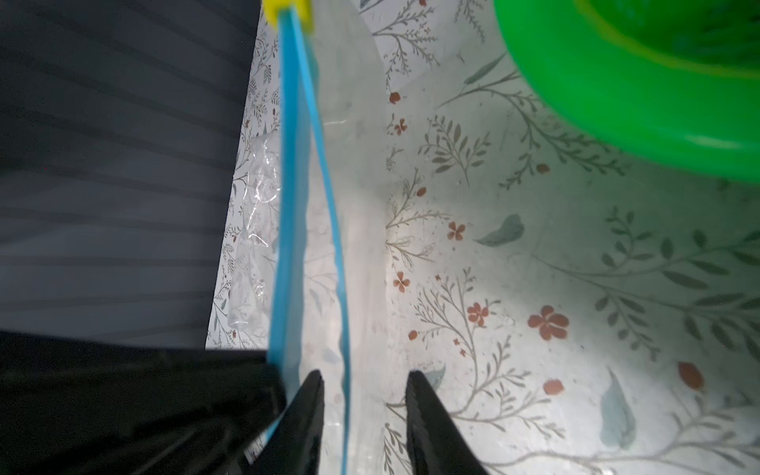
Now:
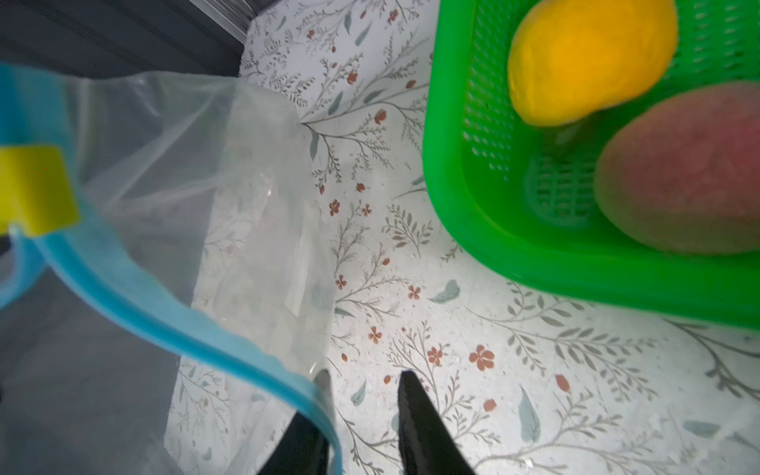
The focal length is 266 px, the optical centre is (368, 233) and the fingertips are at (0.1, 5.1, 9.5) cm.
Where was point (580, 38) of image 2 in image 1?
out of view
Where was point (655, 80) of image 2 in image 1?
out of view
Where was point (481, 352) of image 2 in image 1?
[548, 315]
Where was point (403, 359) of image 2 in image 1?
[434, 313]
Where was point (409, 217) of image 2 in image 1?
[458, 130]
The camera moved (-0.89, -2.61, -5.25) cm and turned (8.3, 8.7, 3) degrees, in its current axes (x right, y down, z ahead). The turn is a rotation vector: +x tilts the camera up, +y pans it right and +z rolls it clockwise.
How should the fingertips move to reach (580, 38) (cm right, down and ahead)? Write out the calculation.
Same point in image 1: out of view, so can't triangulate
Estimated depth ≈ 13.1 cm
Right of the camera ≈ 10.5 cm
Down from the camera ≈ -8.9 cm
Offset = (right, down, depth) − fingertips = (10.5, -8.9, 13.1) − (0.1, 5.1, 9.5) = (10.4, -14.0, 3.6) cm
Between the fingers? no
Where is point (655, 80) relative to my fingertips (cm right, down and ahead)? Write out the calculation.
Same point in image 1: out of view, so can't triangulate
Estimated depth ≈ 13.4 cm
Right of the camera ≈ 14.5 cm
Down from the camera ≈ -7.2 cm
Offset = (right, down, depth) − fingertips = (14.5, -7.2, 13.4) − (0.1, 5.1, 9.5) = (14.4, -12.3, 3.9) cm
Between the fingers? no
